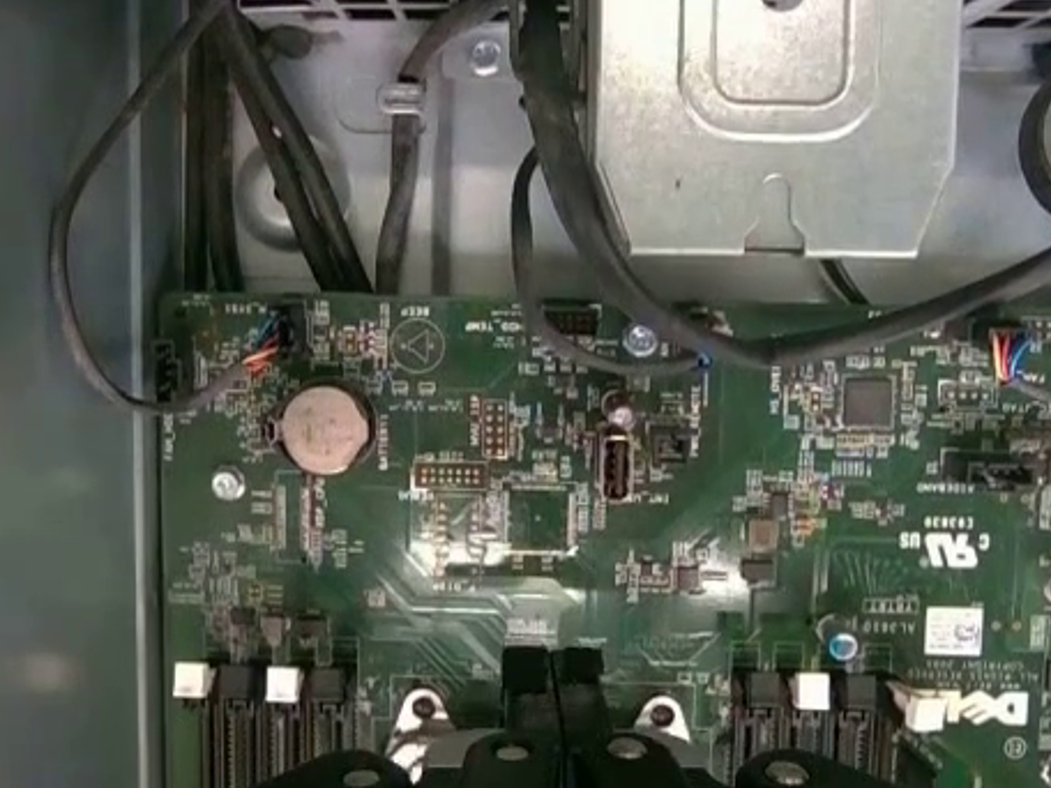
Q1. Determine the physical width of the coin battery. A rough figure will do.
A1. 2 cm

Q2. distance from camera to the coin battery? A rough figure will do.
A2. 20 cm

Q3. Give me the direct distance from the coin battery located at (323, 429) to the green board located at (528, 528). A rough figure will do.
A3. 5 cm

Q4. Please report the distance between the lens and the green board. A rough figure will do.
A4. 21 cm

